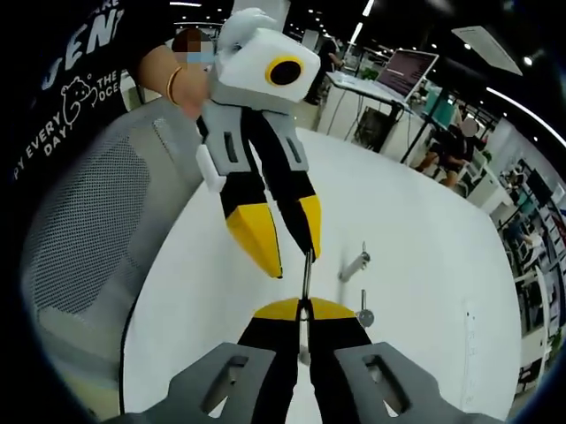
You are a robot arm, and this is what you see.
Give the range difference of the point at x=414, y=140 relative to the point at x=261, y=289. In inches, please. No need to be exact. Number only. 48
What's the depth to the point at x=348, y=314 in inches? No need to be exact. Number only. 3
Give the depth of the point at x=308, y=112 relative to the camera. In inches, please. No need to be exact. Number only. 108
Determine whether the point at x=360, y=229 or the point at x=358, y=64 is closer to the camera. point at x=360, y=229
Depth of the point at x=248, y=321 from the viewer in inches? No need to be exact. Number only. 7
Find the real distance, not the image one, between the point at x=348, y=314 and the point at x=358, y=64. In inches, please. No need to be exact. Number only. 191
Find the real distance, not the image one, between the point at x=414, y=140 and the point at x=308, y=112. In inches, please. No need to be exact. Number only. 74
